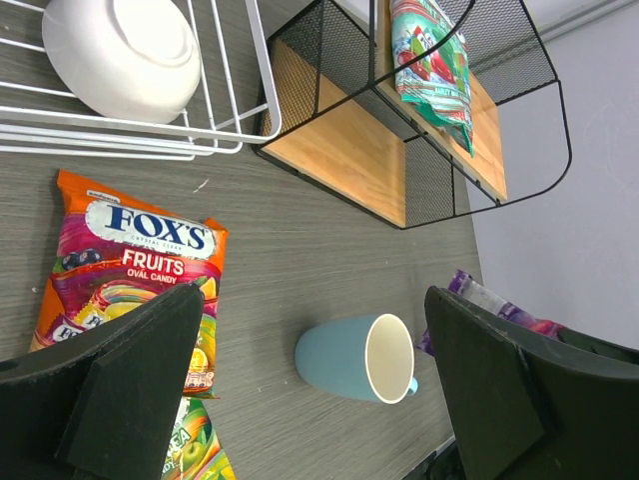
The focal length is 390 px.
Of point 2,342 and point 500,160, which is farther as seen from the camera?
point 500,160

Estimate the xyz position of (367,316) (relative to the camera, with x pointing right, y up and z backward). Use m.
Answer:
(0.045, -0.071, -0.374)

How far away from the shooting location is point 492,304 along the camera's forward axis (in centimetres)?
52.0

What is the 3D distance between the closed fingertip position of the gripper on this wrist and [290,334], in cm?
28.1

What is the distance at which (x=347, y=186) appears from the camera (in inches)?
20.25

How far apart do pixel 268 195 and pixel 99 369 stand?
359 millimetres

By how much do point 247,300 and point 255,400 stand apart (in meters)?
0.10

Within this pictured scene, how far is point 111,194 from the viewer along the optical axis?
0.30 m

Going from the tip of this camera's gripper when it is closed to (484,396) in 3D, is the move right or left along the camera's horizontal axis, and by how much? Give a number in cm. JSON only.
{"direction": "right", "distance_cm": 4.4}

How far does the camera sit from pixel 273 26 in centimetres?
48.3

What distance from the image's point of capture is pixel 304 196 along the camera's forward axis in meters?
0.47

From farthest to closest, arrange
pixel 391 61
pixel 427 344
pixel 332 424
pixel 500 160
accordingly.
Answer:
pixel 427 344 → pixel 500 160 → pixel 332 424 → pixel 391 61

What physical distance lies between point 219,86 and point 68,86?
162 mm

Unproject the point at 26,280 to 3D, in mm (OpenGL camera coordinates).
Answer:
(-195, -25, -256)

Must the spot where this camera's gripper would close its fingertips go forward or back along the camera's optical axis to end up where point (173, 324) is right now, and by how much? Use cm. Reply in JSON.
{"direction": "back", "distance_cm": 3.0}

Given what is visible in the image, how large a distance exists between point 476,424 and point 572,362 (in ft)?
0.13

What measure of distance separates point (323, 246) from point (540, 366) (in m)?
0.41

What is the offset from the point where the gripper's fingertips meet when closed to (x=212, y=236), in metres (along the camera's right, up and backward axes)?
(-0.087, 0.023, -0.179)

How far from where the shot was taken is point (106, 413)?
8.2 cm

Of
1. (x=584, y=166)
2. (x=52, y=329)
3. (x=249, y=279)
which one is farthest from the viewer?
(x=584, y=166)

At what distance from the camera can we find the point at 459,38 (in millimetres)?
391

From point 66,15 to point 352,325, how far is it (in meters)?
0.32

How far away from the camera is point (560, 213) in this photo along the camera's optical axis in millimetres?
779

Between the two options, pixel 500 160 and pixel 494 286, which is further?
pixel 494 286

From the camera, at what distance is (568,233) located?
2.525 ft

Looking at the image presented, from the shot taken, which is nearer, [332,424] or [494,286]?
[332,424]

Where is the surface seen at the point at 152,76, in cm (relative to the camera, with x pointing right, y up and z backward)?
(-11.8, 11.6, -27.3)
